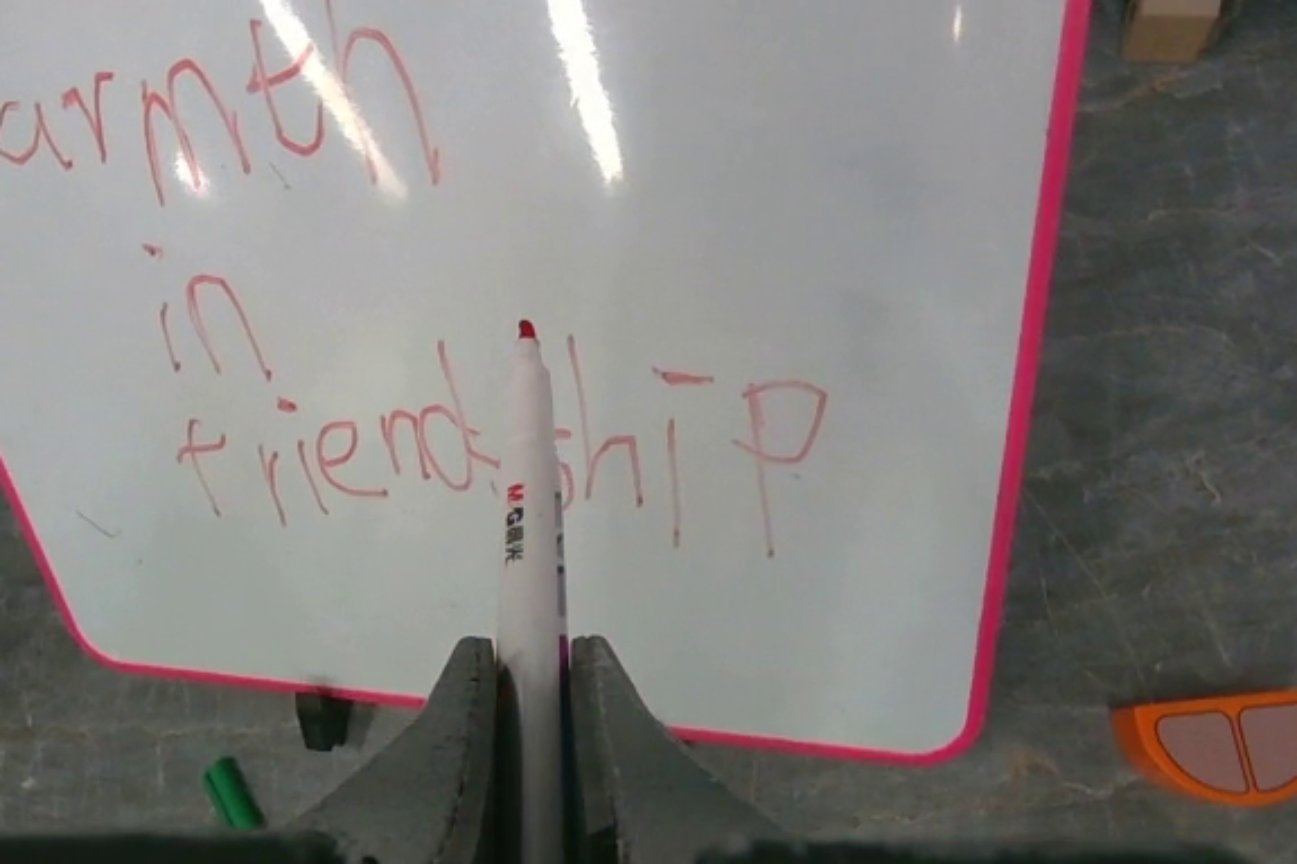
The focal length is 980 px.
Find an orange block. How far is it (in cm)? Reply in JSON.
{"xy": [1234, 750], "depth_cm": 34.6}
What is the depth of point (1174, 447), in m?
0.40
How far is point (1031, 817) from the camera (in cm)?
38.6
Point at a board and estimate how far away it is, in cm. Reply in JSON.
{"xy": [240, 208], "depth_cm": 33.3}
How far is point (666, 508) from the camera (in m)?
0.35
